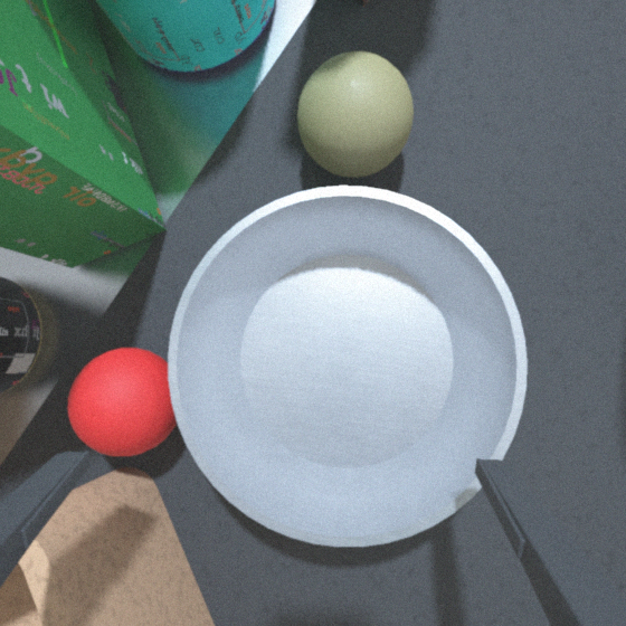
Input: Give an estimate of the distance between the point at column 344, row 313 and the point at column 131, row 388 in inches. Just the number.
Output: 3.3
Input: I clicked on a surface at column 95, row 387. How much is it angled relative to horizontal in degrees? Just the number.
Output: 21
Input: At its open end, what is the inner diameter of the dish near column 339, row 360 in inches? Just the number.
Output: 4.3
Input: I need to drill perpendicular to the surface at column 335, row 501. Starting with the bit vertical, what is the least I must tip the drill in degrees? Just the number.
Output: 66
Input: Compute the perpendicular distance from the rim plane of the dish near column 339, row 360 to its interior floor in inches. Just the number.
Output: 1.3
